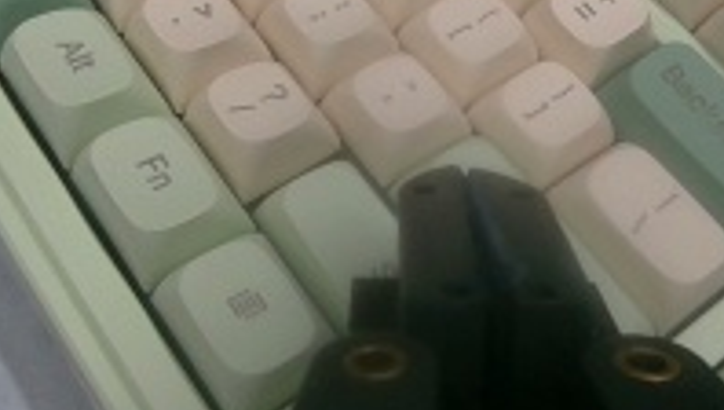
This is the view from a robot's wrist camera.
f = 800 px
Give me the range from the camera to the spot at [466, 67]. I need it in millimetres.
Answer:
126
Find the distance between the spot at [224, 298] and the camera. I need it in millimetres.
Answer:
103
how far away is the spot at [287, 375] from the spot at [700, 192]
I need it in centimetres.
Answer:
6.8
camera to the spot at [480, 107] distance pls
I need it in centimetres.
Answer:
12.5
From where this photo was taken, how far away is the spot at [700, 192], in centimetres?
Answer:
11.9
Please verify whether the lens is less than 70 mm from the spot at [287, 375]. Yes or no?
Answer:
No.
